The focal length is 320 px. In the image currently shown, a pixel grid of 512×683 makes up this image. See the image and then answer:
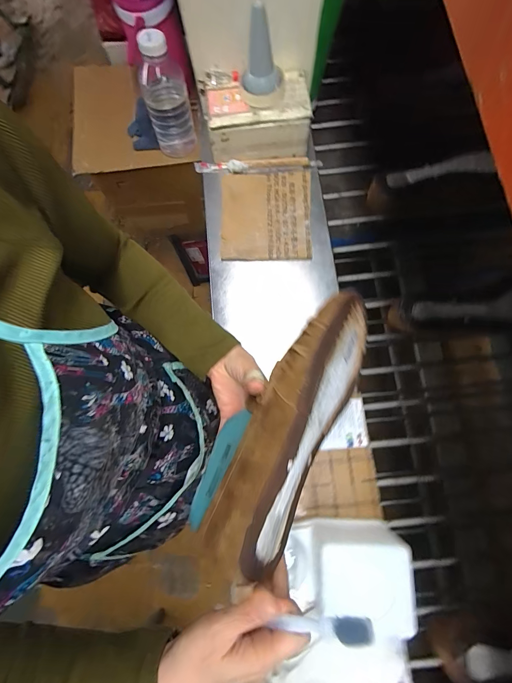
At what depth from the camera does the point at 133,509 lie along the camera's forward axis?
0.346 m

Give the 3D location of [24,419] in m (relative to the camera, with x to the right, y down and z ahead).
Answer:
(-0.142, 0.048, 0.200)

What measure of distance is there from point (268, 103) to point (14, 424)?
0.655 metres

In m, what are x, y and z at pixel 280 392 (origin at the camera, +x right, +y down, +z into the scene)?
(0.022, 0.047, 0.294)

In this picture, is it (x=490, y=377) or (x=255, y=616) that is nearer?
(x=255, y=616)

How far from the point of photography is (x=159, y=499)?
370 mm

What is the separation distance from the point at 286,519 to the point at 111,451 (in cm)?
17.8

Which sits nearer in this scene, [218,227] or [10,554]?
[10,554]

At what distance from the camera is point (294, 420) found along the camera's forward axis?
0.282 metres

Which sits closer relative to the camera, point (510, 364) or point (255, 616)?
point (255, 616)

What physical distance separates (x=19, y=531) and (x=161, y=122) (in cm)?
80.3

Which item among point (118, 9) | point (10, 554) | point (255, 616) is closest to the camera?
point (10, 554)

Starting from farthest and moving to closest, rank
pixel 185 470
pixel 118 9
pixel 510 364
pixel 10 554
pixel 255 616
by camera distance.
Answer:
pixel 510 364 > pixel 118 9 > pixel 185 470 > pixel 255 616 > pixel 10 554

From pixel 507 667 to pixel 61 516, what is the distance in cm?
61.6

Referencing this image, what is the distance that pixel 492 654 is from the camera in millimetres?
440

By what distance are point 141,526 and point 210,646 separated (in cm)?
15.6

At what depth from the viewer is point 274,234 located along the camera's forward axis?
2.053 ft

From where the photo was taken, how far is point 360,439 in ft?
1.730

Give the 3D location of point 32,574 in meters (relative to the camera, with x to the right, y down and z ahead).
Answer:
(-0.125, 0.131, 0.184)

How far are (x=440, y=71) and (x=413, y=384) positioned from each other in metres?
0.727

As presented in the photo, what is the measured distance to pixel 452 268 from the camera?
83.1cm

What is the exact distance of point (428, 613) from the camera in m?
0.500

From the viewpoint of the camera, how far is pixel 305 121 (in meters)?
0.606
